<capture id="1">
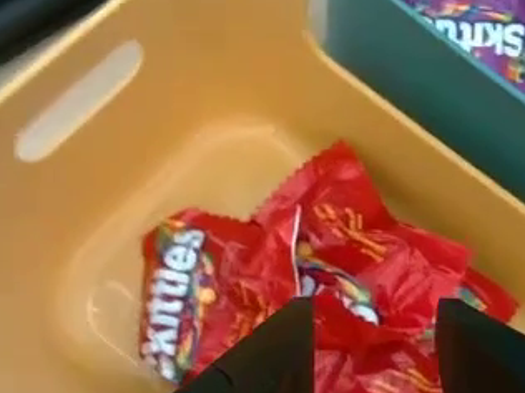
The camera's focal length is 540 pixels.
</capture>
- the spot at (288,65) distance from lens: 19.2 centimetres.
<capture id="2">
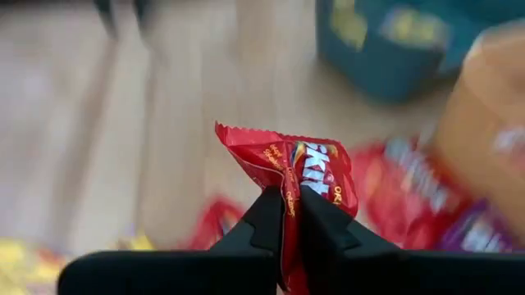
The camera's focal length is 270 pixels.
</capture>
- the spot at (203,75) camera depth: 26.1 centimetres.
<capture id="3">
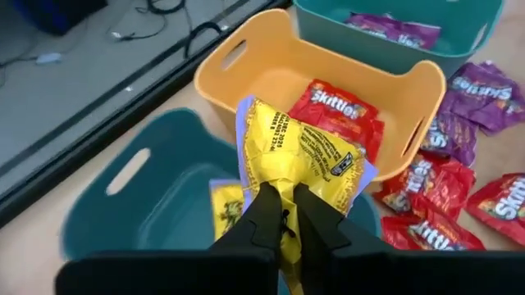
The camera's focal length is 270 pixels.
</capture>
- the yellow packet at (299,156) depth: 10.6 centimetres.
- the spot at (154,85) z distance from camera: 33.5 centimetres.
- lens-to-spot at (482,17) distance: 28.3 centimetres.
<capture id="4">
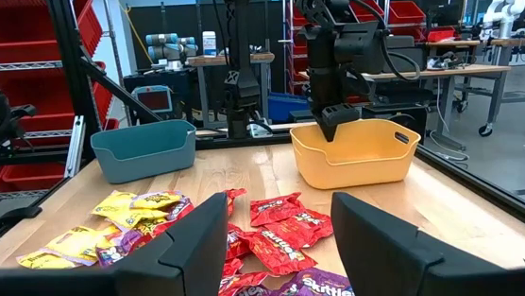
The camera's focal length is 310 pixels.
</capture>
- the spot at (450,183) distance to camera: 51.9 centimetres.
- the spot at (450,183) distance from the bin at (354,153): 17.2 centimetres.
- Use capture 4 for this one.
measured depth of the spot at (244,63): 69.3 centimetres.
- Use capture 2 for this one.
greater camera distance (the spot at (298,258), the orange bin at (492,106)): The orange bin at (492,106).
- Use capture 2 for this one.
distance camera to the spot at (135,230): 17.7 centimetres.
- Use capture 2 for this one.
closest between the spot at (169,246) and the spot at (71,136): The spot at (169,246).
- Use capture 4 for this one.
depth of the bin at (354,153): 61.9 centimetres.
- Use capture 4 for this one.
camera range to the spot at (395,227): 7.8 centimetres.
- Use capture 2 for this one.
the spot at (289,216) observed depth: 8.7 centimetres.
